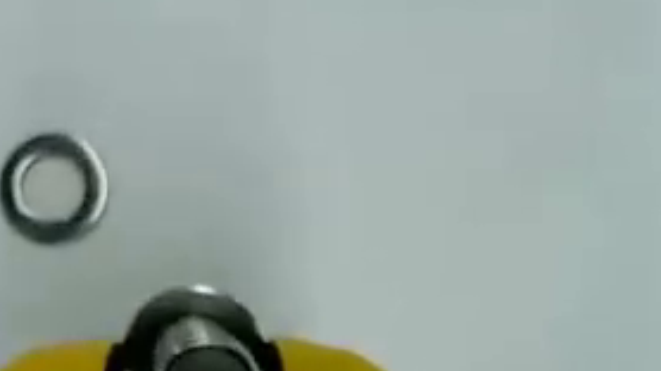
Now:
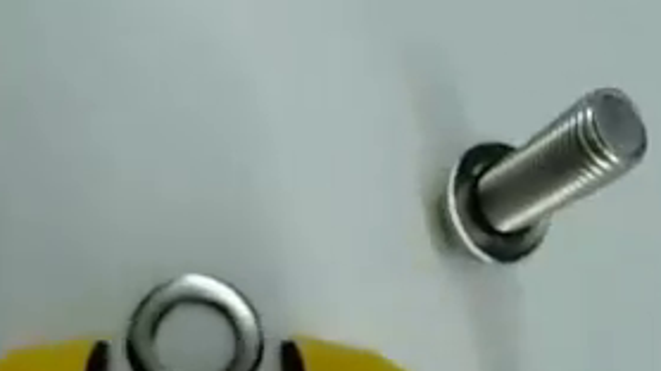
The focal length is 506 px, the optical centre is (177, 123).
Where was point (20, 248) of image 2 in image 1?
out of view
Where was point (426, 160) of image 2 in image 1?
[161, 270]
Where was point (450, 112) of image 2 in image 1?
[211, 228]
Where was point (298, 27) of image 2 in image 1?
[87, 101]
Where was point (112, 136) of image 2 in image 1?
out of view
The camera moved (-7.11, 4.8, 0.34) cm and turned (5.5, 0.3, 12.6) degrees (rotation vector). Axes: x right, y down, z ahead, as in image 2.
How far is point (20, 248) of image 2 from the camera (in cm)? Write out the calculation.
In image 1: out of view, so can't triangulate
Estimated depth ≈ 13.9 cm
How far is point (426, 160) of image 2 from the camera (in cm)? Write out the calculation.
In image 1: (161, 270)
Lens distortion: too large to triangulate
Estimated depth ≈ 14.3 cm
